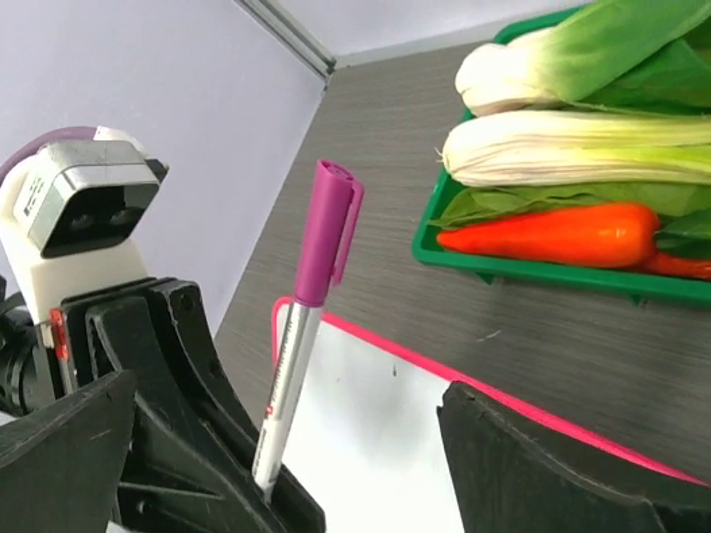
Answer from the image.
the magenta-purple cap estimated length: 4 cm
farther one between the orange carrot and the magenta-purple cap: the orange carrot
